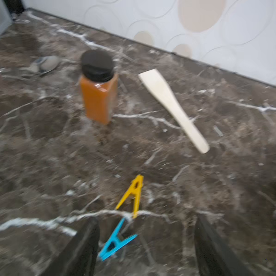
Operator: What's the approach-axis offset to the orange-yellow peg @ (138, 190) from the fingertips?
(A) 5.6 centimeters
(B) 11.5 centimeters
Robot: (B)
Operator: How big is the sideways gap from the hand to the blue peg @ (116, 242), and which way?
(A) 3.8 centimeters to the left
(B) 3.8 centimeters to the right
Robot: (A)
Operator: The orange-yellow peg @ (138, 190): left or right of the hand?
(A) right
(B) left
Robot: (B)
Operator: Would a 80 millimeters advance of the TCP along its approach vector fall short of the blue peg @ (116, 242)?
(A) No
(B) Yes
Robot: (A)
